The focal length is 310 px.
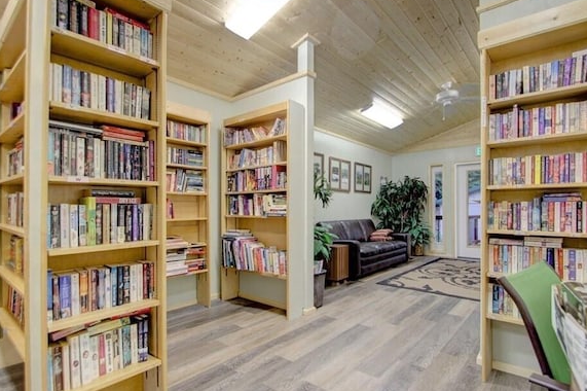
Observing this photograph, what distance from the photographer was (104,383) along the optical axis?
141 centimetres

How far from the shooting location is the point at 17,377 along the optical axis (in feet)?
6.75

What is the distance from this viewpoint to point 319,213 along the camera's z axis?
18.2 ft

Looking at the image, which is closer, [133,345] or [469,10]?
[133,345]

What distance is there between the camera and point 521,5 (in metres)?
2.14

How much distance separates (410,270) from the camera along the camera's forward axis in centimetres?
545

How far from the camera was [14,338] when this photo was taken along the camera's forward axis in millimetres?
1549

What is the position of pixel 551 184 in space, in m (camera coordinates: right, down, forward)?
(1.59, -0.06, 1.93)

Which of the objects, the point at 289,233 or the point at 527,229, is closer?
the point at 527,229

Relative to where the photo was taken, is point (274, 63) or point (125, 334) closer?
point (125, 334)

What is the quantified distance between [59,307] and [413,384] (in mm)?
2049

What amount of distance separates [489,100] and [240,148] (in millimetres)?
2557

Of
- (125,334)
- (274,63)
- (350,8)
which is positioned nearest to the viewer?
(125,334)

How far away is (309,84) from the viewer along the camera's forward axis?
11.1 ft

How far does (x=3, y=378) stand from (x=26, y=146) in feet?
6.01

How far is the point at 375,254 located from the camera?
5.12 m

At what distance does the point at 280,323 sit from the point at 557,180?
8.10 ft

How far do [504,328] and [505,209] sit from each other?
85cm

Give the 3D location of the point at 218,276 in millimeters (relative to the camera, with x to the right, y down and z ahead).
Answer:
(-915, 987, 3776)

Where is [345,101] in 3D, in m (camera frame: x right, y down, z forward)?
(0.78, -1.40, 4.68)

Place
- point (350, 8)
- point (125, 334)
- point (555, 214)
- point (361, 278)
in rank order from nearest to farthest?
point (125, 334) < point (555, 214) < point (350, 8) < point (361, 278)

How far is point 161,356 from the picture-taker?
1581 mm

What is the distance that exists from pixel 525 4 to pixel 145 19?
2.40m
